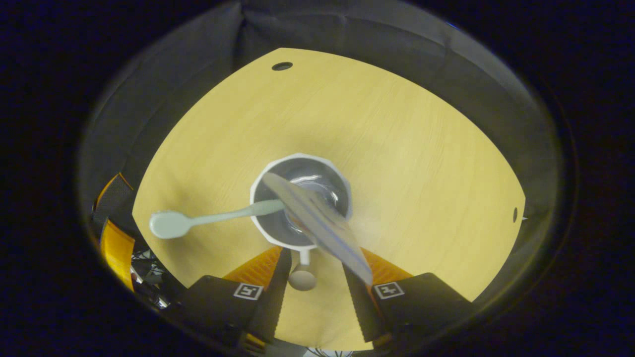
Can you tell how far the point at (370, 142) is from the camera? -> 0.238 meters
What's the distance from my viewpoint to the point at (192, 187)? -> 0.231 meters
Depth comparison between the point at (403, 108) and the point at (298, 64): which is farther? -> The point at (298, 64)
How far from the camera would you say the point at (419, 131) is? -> 0.241 meters
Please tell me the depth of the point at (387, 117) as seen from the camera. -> 0.250 meters
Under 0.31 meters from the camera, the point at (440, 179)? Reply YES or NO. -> YES
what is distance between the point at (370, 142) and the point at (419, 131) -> 0.113 meters
